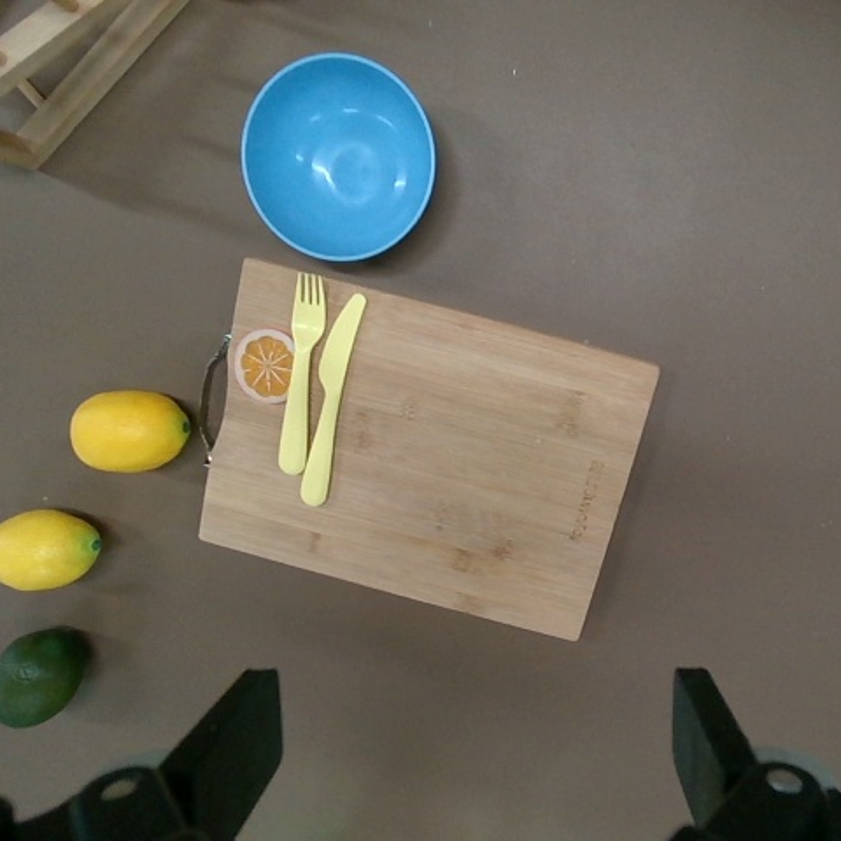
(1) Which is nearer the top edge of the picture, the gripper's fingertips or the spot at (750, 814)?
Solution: the gripper's fingertips
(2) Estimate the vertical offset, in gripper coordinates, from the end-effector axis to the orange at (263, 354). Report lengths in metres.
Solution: 0.09 up
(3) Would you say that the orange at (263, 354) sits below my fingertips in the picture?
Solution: no
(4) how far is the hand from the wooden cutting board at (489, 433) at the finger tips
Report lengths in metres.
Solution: 0.37
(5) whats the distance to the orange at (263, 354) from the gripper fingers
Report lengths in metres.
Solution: 0.43
